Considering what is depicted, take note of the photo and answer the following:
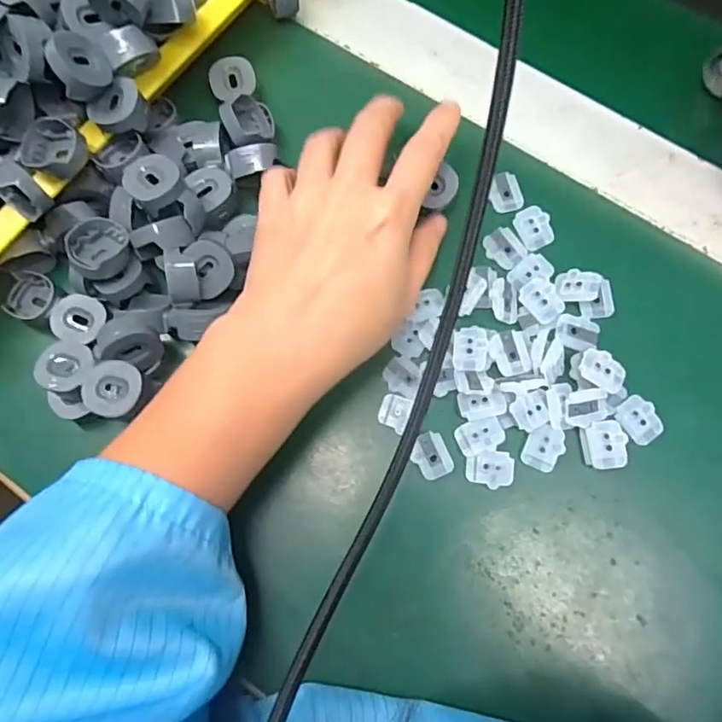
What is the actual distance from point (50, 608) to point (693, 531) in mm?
263

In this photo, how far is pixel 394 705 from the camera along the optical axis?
0.753 ft

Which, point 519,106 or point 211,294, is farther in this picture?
point 519,106

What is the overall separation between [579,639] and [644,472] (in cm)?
8.1

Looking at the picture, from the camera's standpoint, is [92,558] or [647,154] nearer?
[92,558]

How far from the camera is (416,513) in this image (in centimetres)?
26.7

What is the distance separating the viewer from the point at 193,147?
11.46 inches

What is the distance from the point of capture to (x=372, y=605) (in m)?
0.256

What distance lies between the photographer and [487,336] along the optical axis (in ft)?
0.885

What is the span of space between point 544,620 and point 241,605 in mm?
133

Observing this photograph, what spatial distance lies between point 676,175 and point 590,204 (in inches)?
1.89

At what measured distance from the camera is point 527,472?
263mm

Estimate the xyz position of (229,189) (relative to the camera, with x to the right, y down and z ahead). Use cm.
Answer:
(-6.7, -8.8, 28.6)

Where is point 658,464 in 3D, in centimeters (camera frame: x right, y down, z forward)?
(13.9, 4.8, 26.1)

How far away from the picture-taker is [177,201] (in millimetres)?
259

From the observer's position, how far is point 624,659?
242 mm

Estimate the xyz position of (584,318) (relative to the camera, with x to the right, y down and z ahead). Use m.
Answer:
(0.110, -0.021, 0.276)

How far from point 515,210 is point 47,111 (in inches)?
9.39

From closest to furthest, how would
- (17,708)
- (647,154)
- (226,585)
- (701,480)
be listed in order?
(17,708), (226,585), (701,480), (647,154)

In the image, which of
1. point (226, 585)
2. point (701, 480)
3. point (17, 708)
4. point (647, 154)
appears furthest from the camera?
point (647, 154)

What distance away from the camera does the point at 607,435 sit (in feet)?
0.847

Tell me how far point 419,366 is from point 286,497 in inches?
3.56

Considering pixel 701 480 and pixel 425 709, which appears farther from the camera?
pixel 701 480
